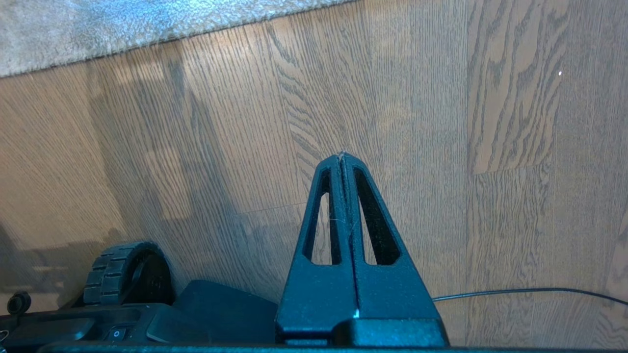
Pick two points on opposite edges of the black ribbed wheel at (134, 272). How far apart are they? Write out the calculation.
Real size ≈ 12.3 cm
Edges: (88, 274), (169, 272)
Size in the image = √((169 − 88)² + (274 − 272)²) = 81 px
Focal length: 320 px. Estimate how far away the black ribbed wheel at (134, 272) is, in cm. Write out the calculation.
Distance = focal length × real size ÷ size in the image = 320 × 12.3 ÷ 81 = 48.6 cm
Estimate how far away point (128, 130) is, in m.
0.466
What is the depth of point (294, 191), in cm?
50.2
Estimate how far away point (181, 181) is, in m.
0.501
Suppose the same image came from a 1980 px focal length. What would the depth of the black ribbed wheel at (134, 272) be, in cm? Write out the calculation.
Distance = focal length × real size ÷ size in the image = 1980 × 12.3 ÷ 81 = 300.7 cm
